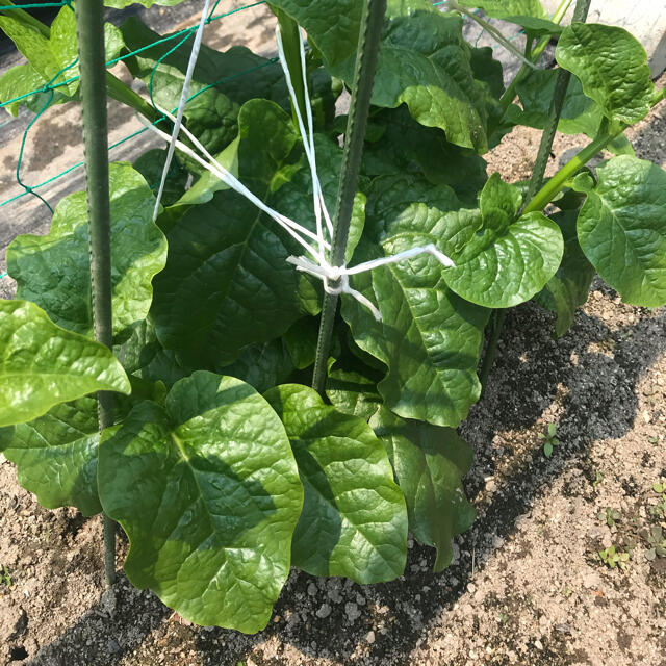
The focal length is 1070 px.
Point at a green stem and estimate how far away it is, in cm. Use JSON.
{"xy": [568, 172], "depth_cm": 80.1}
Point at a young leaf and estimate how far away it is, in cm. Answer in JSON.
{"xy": [204, 501], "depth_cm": 71.8}
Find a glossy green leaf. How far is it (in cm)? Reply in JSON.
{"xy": [245, 248], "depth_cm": 78.4}
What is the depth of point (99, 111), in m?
0.592
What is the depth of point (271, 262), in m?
0.786
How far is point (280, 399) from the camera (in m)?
0.779
